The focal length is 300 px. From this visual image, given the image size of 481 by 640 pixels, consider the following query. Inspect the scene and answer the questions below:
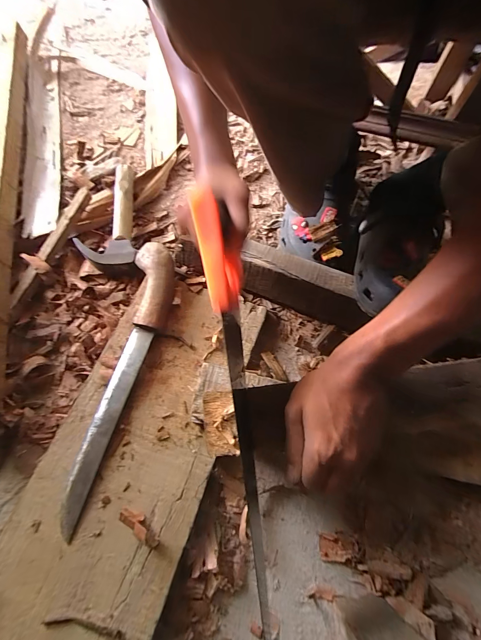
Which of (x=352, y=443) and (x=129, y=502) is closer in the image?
(x=352, y=443)

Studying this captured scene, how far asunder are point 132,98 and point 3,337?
0.589 meters

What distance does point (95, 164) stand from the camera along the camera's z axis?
581mm

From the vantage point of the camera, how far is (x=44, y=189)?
556mm

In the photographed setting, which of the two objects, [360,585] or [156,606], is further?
[360,585]

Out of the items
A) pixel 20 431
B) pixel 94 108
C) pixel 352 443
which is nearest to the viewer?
pixel 352 443

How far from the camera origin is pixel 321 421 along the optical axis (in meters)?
0.257

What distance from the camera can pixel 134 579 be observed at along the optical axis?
306mm

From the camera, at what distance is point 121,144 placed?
0.614 m

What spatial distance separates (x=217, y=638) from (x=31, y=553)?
8.41 inches

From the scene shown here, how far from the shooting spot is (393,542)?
0.342 meters

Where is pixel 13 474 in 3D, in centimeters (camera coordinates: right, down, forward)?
(-28.7, 19.6, 37.8)

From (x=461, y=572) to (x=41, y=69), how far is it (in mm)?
1172

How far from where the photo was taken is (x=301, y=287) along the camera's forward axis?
0.417 m

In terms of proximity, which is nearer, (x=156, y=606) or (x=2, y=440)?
(x=156, y=606)

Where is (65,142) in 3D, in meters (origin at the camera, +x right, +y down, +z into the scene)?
(-0.363, -0.369, 0.619)

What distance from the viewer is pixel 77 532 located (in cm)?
31.9

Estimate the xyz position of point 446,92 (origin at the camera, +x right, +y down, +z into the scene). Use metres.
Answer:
(0.421, -0.466, 0.609)

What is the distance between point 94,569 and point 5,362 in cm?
28.3

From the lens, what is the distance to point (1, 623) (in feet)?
0.946

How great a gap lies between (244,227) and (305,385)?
0.535 ft

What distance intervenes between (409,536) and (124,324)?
1.436 feet

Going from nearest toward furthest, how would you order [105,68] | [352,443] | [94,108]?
[352,443]
[94,108]
[105,68]
